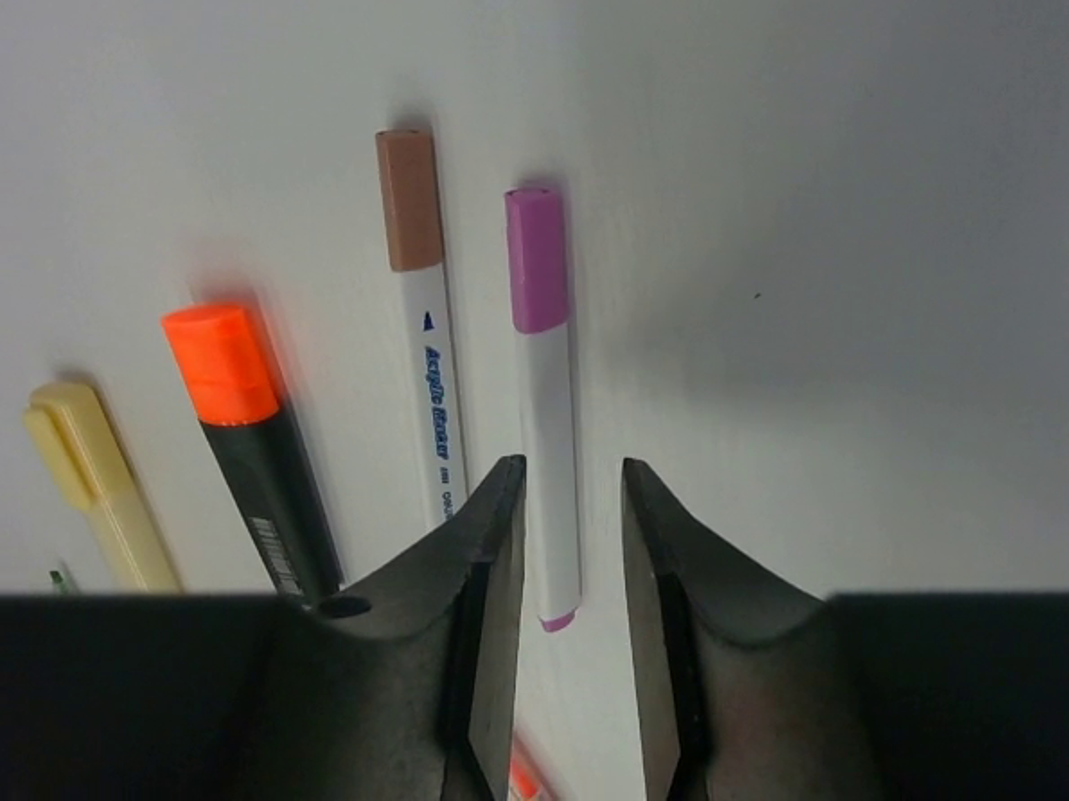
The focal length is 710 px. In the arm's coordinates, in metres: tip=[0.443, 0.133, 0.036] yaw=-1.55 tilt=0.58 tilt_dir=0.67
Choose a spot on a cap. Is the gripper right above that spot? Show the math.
Cap: at (212, 338)
Where the gripper would land: (617, 412)
Error right in the image ~ -0.111 m
Error up in the image ~ 0.011 m
Image right, in the arm's axes = (cos(yaw), sin(yaw)) = (cos(-1.55), sin(-1.55)) = (0.021, -1.000)
Image up, in the arm's axes = (-sin(yaw), cos(yaw)) = (1.000, 0.021)
Move = error right * image right + error up * image up = -0.111 * (0.021, -1.000) + 0.011 * (1.000, 0.021) = (0.009, 0.111) m
Goal = tip + move = (0.443, 0.133) + (0.009, 0.111) = (0.452, 0.244) m
Distance to move = sqrt(0.009**2 + 0.111**2) = 0.111 m
Lined up (within 0.02 m)? 0.111 >= 0.02, so no
